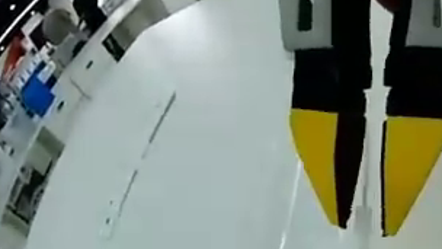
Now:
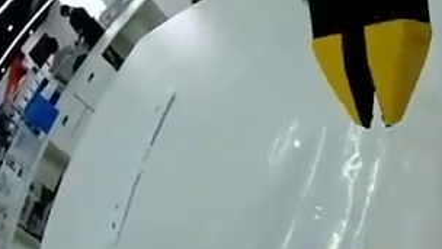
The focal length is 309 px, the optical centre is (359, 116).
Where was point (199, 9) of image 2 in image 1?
[203, 7]
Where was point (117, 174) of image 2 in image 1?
[112, 167]
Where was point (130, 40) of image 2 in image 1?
[131, 31]
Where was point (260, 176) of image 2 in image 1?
[261, 183]
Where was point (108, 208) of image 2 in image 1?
[102, 201]
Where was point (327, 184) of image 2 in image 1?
hidden
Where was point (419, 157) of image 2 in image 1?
hidden
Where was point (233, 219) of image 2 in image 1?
[231, 223]
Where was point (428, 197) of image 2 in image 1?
[425, 215]
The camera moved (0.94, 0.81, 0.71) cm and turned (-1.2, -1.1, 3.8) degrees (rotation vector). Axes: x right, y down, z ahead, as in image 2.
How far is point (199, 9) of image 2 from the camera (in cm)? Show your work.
Same point in image 1: (203, 7)
Lens distortion: too large to triangulate
Depth ≈ 77.8 cm
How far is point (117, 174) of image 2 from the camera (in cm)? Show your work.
Same point in image 1: (112, 167)
Lens distortion: too large to triangulate
Depth ≈ 44.0 cm
